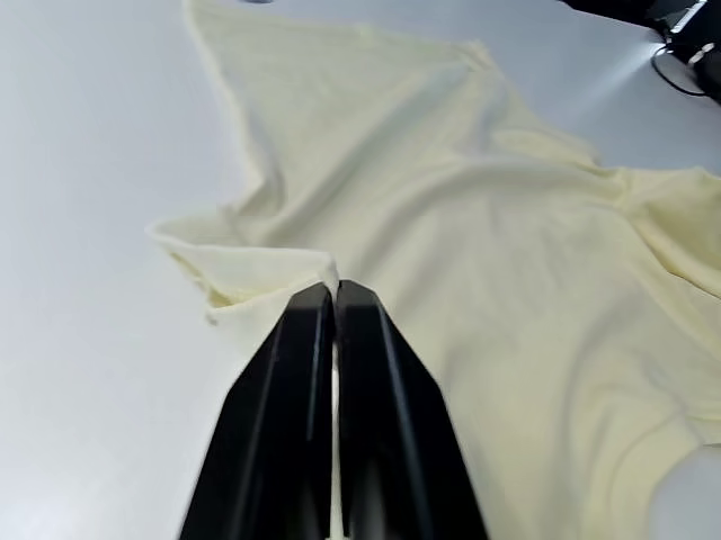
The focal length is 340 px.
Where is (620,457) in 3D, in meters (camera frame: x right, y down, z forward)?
(0.139, 0.092, 0.181)

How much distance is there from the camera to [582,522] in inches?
6.31

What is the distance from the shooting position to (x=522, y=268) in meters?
0.249

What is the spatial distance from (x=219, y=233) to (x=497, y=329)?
17.3cm

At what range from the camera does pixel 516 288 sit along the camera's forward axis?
236 millimetres

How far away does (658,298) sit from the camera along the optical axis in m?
0.264

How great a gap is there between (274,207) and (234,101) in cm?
10.5

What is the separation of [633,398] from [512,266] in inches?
4.19

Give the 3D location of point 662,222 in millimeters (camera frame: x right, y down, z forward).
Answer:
(272, -56, 304)

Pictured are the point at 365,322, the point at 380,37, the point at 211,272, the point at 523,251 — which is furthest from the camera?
the point at 380,37

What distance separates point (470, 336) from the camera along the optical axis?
0.203 meters

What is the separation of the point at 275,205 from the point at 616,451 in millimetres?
239

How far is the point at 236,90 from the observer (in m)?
0.262

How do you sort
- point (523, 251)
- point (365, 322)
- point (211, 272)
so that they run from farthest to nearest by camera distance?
point (523, 251)
point (211, 272)
point (365, 322)

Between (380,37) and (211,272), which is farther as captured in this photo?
(380,37)

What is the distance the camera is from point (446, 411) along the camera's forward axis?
0.196ft

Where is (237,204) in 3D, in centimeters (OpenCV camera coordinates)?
(-7.4, -4.9, 20.7)

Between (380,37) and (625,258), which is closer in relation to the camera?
(625,258)

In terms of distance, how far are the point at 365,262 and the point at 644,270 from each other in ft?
0.777

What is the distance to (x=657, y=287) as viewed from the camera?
0.270 metres

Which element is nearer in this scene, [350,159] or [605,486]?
[605,486]

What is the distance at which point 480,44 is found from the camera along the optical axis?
1.454 ft

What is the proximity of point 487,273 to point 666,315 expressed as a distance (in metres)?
0.146
